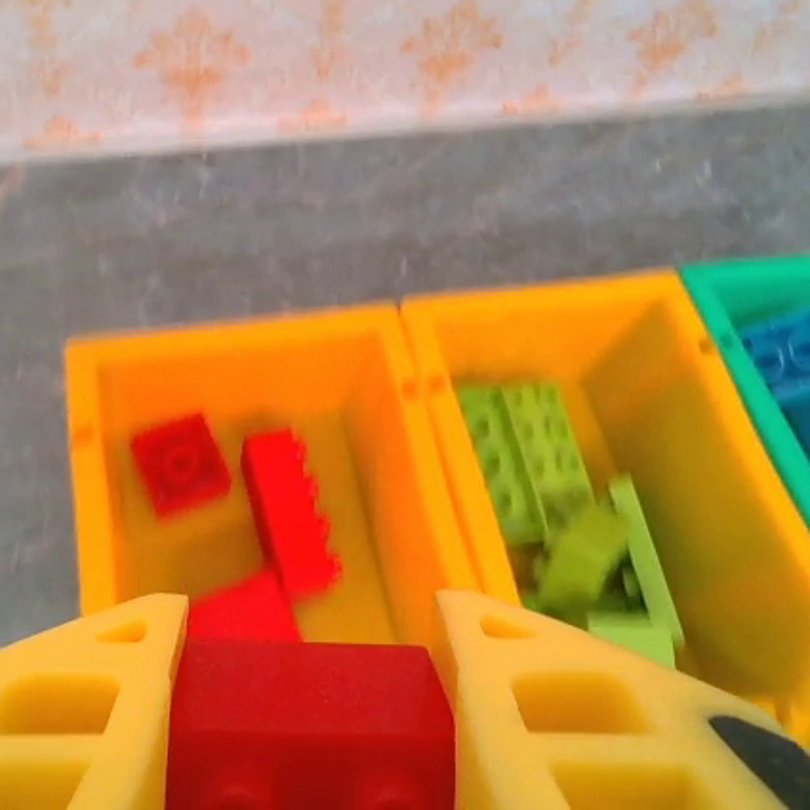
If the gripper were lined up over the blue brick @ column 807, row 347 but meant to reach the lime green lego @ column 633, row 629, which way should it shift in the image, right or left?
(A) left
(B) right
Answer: (A)
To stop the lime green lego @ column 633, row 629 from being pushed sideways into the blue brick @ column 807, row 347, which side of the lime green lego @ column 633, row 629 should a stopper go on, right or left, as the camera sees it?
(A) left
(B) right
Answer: (B)
